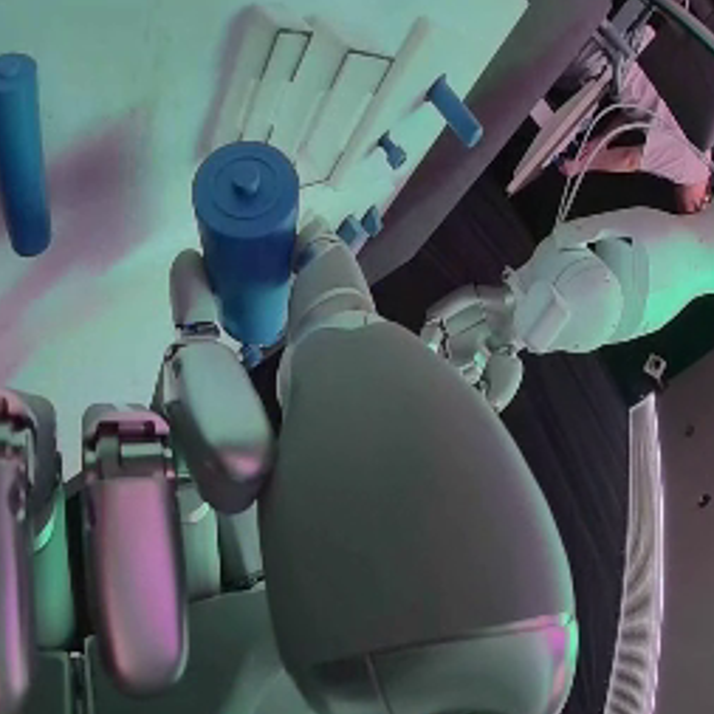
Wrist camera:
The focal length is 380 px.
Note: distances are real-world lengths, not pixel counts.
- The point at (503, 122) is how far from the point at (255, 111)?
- ~20.9 inches
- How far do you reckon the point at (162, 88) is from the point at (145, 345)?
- ~6.1 inches
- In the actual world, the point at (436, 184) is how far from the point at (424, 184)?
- ~2.0 inches
